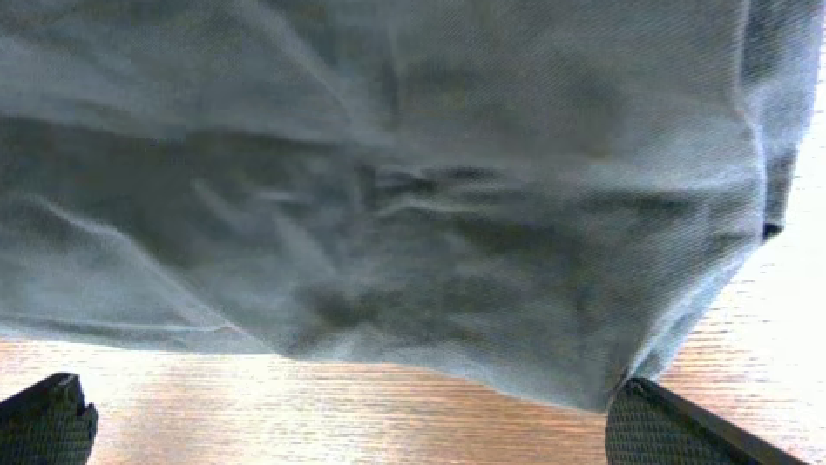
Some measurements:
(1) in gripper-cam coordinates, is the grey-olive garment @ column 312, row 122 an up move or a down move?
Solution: Up
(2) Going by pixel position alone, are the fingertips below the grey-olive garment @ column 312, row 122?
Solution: Yes
